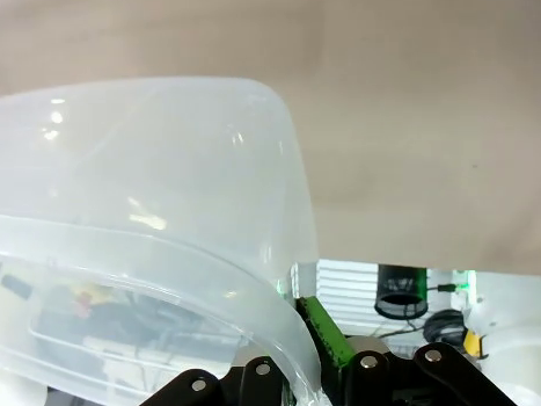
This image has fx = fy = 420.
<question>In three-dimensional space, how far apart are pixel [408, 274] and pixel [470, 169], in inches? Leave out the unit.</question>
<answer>12.1</answer>
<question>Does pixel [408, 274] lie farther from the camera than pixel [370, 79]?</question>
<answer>yes</answer>
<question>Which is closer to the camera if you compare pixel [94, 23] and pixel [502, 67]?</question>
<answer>pixel [502, 67]</answer>
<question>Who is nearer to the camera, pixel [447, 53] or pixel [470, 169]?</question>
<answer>pixel [447, 53]</answer>
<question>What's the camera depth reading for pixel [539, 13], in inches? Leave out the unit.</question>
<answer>8.1</answer>
